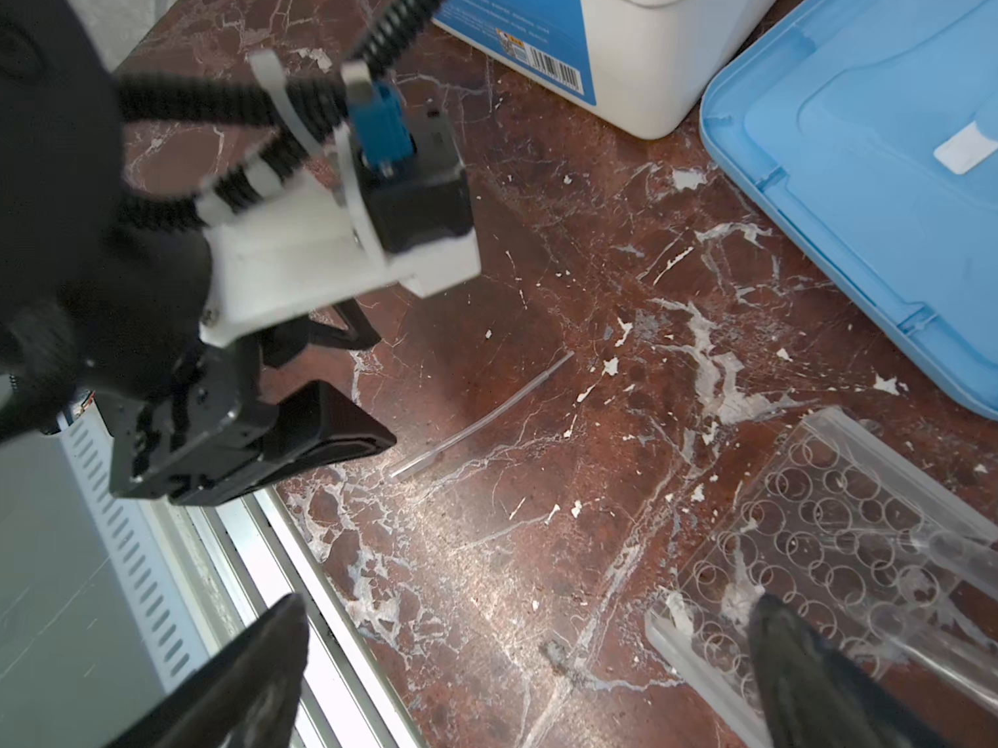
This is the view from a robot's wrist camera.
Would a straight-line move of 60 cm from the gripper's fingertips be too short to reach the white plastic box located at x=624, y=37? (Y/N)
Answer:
N
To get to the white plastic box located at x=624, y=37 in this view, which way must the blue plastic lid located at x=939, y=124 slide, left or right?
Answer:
left
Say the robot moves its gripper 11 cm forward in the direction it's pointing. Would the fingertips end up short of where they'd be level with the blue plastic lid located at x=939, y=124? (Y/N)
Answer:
Y
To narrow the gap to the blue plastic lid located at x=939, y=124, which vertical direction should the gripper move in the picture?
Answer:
up
